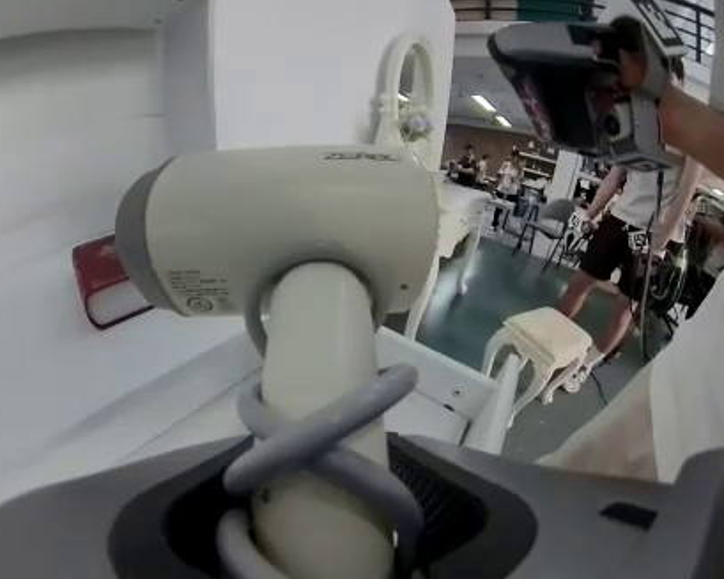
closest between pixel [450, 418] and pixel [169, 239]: pixel [169, 239]
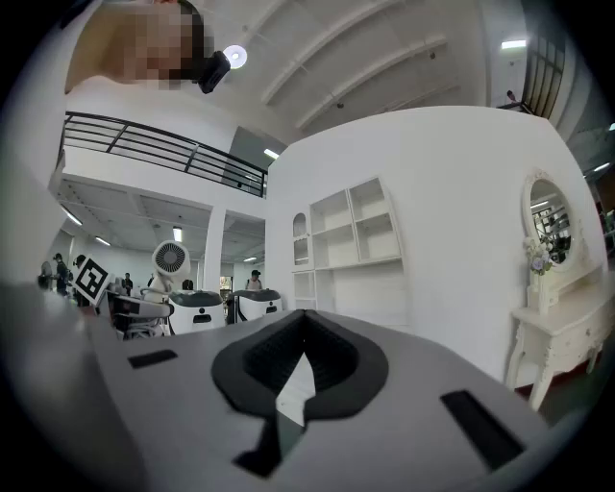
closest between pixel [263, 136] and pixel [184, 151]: pixel [184, 151]
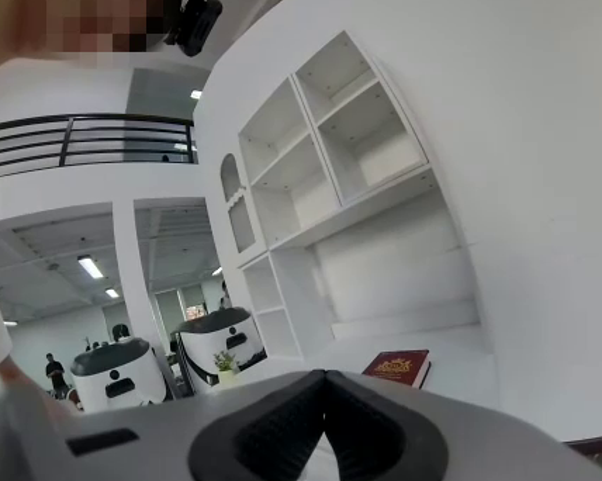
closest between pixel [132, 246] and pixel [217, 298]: pixel [132, 246]
